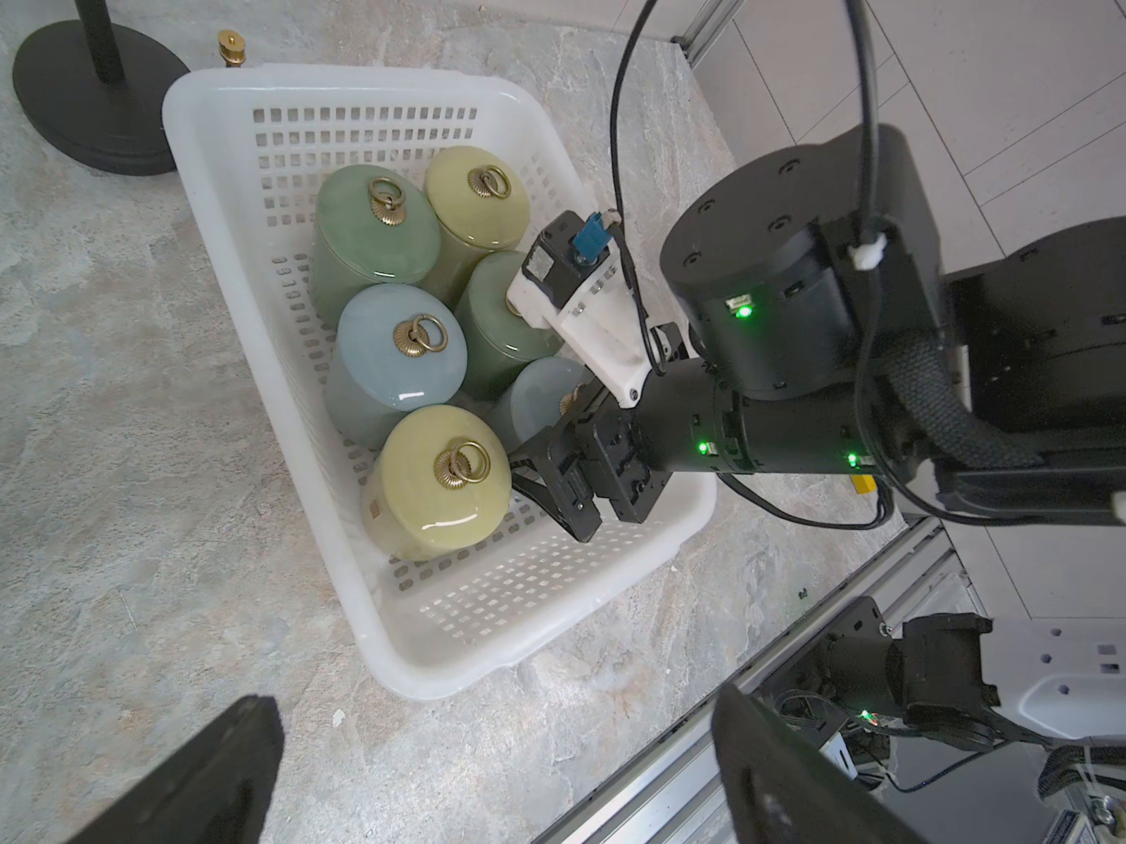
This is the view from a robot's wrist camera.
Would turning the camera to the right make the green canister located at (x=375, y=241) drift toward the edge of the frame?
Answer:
Yes
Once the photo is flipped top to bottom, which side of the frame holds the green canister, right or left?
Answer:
Left
